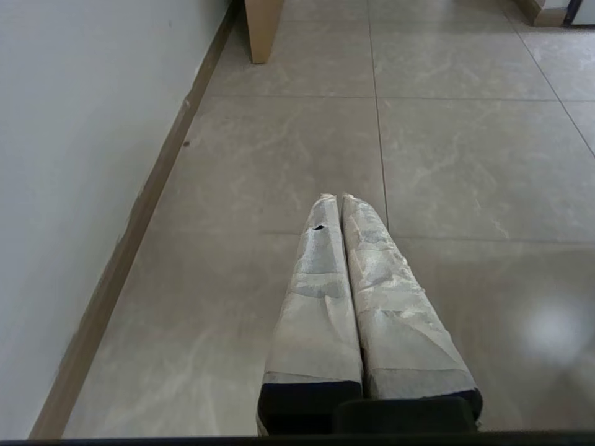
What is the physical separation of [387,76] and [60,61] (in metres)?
1.105

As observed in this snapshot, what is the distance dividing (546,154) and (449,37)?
0.779 m

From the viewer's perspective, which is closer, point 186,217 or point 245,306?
point 245,306

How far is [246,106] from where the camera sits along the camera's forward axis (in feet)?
4.535

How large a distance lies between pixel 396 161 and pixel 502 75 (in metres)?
0.657

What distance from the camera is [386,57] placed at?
5.169ft

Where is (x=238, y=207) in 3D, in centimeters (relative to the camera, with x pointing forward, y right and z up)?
(106.1, -15.5, 3.9)

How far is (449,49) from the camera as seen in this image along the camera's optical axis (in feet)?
5.258

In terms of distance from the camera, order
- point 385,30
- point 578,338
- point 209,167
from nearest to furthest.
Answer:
1. point 578,338
2. point 209,167
3. point 385,30

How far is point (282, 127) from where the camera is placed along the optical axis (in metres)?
1.287

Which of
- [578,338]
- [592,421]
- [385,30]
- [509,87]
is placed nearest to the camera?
[592,421]

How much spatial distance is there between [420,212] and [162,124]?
2.445ft

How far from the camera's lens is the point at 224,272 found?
0.927m

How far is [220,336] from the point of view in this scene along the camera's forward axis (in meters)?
0.821

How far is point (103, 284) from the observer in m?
0.855

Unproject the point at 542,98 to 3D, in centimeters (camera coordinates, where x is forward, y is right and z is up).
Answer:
(135.2, 83.2, 42.2)

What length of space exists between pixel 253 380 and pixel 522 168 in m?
0.923

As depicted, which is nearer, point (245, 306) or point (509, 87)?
point (245, 306)

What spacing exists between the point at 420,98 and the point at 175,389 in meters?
1.164

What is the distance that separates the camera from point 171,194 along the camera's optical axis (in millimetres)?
1106

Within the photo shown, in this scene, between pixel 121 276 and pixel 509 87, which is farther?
pixel 509 87

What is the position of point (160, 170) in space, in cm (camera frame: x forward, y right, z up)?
(111.3, -37.5, 14.4)

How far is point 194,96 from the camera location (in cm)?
135.6
